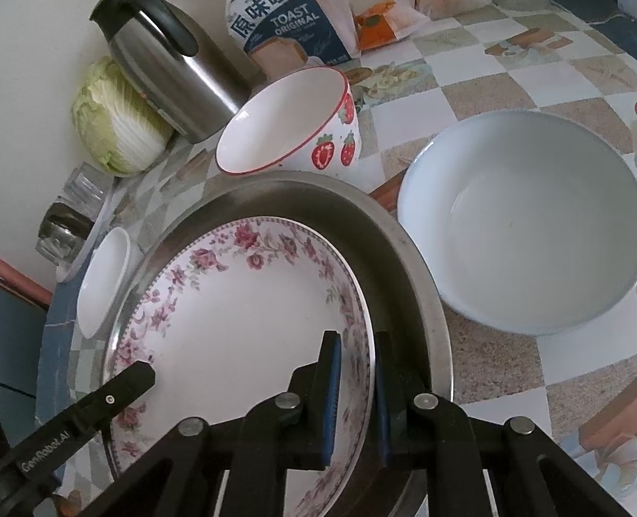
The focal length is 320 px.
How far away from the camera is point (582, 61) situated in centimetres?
16.5

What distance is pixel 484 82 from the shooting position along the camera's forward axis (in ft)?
0.69

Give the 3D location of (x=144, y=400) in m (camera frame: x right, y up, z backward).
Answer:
(-0.118, -0.093, -0.171)

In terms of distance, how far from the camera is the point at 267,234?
0.17 metres

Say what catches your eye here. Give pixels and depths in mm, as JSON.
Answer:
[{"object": "strawberry-print bowl", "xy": [295, 128], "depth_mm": 250}, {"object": "pale round bowl", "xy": [525, 225], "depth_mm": 131}, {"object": "small white dish", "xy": [105, 286], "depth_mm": 293}, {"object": "plate", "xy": [233, 322], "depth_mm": 178}]

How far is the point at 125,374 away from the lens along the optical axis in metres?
0.15

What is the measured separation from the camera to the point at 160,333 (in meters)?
0.19

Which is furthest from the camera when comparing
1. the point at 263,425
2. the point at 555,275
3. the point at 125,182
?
the point at 125,182

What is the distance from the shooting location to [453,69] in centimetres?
23.2

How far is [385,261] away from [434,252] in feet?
0.09

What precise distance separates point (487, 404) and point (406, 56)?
0.32 m

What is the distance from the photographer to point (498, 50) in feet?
0.72

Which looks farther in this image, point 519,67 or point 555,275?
point 519,67

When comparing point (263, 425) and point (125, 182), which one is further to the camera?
point (125, 182)

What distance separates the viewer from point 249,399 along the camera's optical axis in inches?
5.99

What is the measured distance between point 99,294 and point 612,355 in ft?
1.41

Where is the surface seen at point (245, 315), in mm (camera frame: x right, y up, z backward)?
(-43, -33, -176)

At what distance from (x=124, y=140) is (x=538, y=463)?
1.771ft
